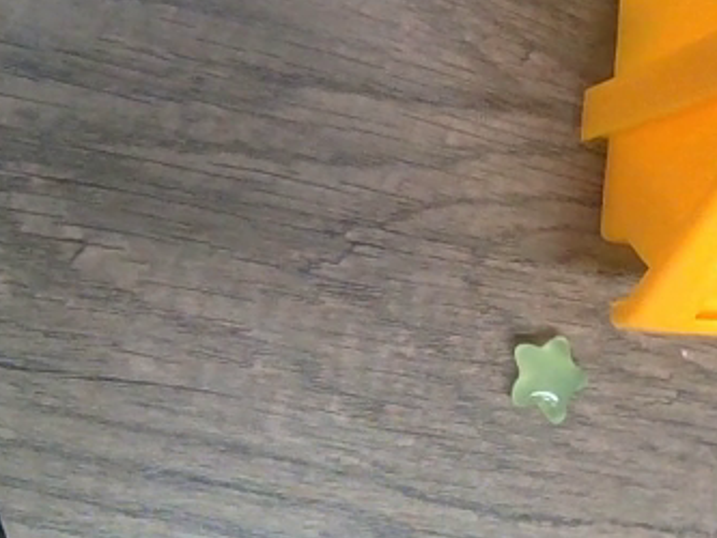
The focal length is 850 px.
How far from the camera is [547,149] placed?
0.225 m

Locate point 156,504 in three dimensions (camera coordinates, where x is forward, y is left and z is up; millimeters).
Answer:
(188, 44, -51)

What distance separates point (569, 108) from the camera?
0.228 metres

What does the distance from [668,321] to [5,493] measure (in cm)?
15.0

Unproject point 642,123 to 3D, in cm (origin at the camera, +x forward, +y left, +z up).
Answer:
(20.0, -6.9, 3.5)

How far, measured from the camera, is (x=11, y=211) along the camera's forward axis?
183mm

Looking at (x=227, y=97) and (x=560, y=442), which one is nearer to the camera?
(x=227, y=97)

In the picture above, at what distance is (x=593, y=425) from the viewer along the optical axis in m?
0.224

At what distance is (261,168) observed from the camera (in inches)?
7.88

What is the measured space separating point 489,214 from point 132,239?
0.293 ft

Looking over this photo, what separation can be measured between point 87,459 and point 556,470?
116mm

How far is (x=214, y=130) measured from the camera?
197 millimetres

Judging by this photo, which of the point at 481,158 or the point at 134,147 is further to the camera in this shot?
the point at 481,158

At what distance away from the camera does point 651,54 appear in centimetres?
20.9

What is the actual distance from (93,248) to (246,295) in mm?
35

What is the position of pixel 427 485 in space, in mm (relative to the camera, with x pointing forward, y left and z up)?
(208, -17, -53)

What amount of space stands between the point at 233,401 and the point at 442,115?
0.088m

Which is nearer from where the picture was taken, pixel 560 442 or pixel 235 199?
pixel 235 199

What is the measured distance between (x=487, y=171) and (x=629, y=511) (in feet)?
0.324

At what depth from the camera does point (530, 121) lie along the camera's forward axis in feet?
0.735

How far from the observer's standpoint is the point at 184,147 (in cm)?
19.5
